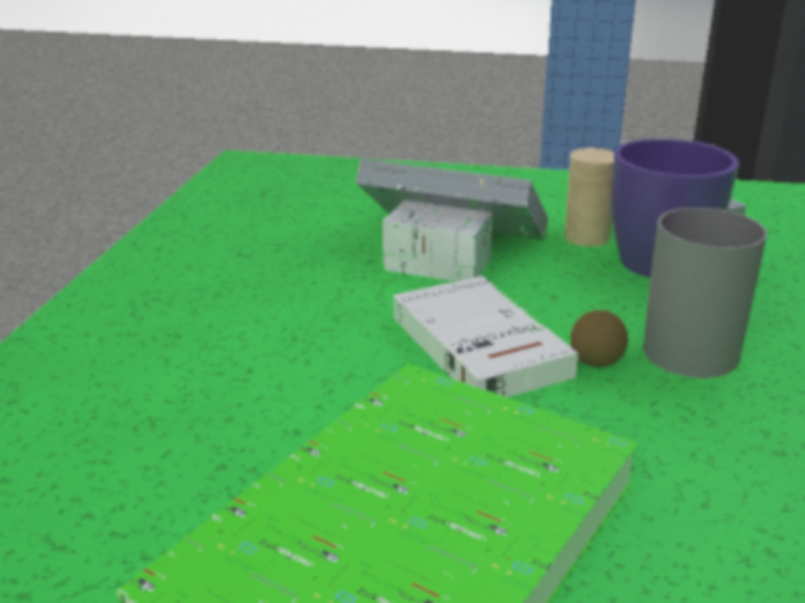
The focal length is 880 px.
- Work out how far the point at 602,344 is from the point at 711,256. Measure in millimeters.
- 90 mm
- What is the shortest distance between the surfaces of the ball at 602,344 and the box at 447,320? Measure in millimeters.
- 4 mm
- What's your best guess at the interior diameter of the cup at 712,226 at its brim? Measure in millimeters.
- 66 mm
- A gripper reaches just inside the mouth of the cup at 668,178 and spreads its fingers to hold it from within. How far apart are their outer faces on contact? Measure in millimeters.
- 90 mm
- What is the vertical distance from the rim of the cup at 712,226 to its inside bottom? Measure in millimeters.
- 95 mm
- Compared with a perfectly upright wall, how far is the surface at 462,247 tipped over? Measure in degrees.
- 0°
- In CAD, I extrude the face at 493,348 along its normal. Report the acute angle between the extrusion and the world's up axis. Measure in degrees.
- 0°
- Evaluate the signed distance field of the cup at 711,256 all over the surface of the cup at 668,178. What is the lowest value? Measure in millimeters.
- 68 mm
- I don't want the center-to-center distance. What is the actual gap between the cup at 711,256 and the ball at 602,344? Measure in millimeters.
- 18 mm
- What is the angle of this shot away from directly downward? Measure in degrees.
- 63°
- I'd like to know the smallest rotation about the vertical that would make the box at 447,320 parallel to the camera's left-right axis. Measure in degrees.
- 65°
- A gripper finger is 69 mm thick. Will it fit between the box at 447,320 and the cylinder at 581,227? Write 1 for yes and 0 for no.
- 1
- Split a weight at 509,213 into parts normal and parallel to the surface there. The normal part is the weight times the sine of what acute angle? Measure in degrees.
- 52°
